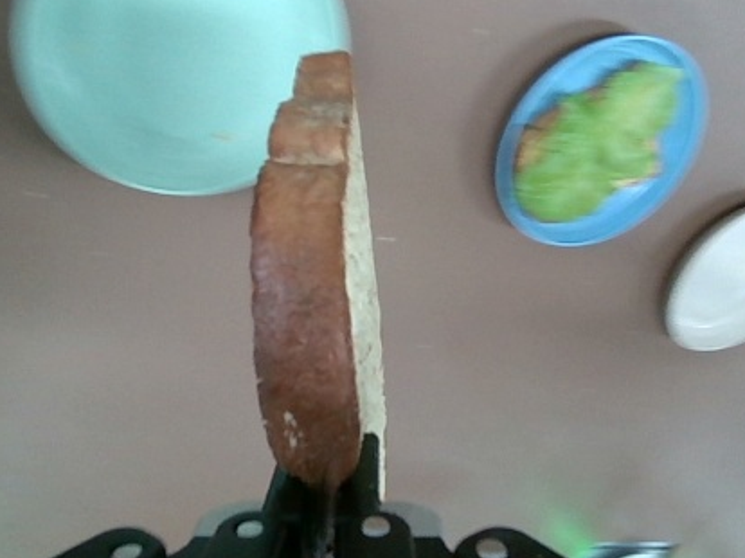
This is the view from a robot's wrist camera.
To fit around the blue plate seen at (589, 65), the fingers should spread 20.1 cm.
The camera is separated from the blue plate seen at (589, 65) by 56.6 cm.
